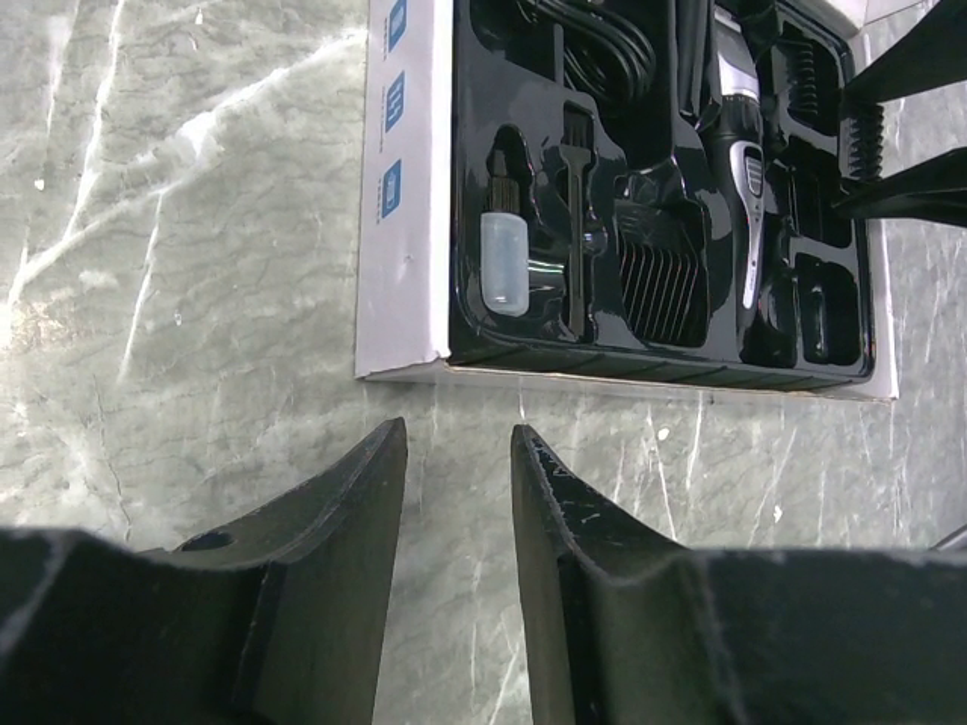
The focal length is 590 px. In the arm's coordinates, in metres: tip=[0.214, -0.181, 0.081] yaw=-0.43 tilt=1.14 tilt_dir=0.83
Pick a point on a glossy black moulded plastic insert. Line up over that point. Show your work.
Glossy black moulded plastic insert: at (605, 361)
Where the gripper would land: (351, 442)
Gap right in the picture: about 0.065 m
Gap up in the picture: about 0.028 m
Picture right, in the arm's axes = (cos(yaw), sin(yaw)) = (cos(-0.43), sin(-0.43)) = (0.909, -0.417)
Picture up, in the arm's axes = (-sin(yaw), cos(yaw)) = (0.417, 0.909)
Move = gap right * picture right + gap up * picture up = 0.065 * (0.909, -0.417) + 0.028 * (0.417, 0.909) = (0.071, -0.002) m
New position = tip + move = (0.214, -0.181) + (0.071, -0.002) = (0.285, -0.183) m
Length of the move = sqrt(0.071^2 + (-0.002)^2) = 0.071 m
Lined up to begin with (within 0.02 m)? 0.071 >= 0.02, so no
